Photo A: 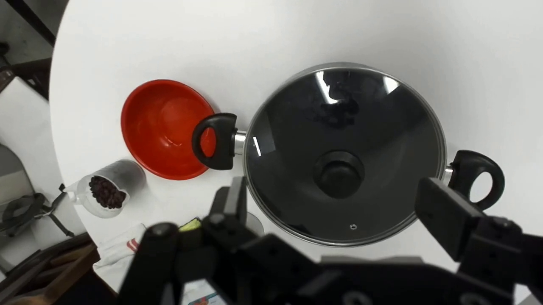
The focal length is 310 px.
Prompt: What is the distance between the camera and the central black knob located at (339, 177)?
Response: 35.4 cm or so.

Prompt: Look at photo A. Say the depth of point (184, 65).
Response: Approximately 49.3 cm.

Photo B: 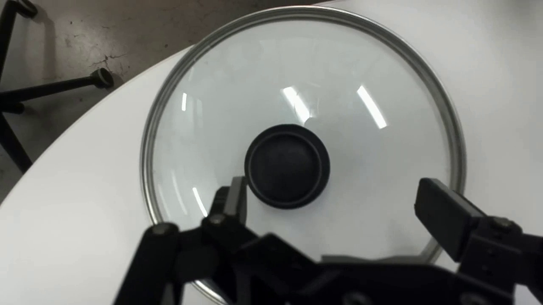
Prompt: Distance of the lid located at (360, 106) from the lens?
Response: 24.1 cm, roughly.

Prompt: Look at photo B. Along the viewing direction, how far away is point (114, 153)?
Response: 27.9 cm, roughly.

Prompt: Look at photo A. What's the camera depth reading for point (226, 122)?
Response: Close to 41.0 cm.

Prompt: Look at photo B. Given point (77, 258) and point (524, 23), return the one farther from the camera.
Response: Point (77, 258) is further away.

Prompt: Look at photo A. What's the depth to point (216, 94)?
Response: Approximately 50.2 cm.

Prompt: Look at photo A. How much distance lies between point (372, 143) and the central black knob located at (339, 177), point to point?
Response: roughly 6.2 cm

